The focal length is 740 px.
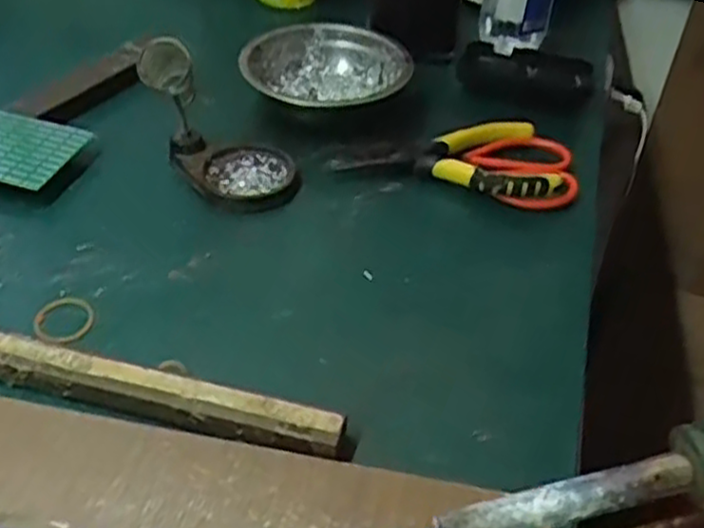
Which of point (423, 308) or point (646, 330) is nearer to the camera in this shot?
point (423, 308)

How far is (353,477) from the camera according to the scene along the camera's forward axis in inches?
13.03

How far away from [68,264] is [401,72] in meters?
0.269

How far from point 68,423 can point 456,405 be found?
0.616ft

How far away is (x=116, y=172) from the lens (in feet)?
1.652

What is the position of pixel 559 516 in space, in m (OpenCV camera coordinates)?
(0.066, 0.080, 0.236)

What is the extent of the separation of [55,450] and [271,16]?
0.495 metres

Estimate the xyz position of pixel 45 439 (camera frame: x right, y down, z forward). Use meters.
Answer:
(-0.141, 0.081, 0.341)

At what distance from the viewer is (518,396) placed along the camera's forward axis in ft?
1.241

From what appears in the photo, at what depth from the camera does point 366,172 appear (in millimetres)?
496

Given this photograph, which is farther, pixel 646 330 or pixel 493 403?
pixel 646 330

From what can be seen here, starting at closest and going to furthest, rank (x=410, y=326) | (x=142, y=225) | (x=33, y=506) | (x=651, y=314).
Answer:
(x=33, y=506), (x=410, y=326), (x=142, y=225), (x=651, y=314)

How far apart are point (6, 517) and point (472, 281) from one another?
0.261m

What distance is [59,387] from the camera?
0.360 metres

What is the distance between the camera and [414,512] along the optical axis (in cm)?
32.2

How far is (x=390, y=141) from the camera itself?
1.680 ft

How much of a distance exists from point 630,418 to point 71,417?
0.812m

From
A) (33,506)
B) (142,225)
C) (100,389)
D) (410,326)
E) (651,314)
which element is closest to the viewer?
(33,506)

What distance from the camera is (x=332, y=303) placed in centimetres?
41.9

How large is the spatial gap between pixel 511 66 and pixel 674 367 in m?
0.518

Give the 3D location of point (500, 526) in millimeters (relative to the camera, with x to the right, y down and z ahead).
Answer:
(47, 84, 236)

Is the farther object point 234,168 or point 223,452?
point 234,168

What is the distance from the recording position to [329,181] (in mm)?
500
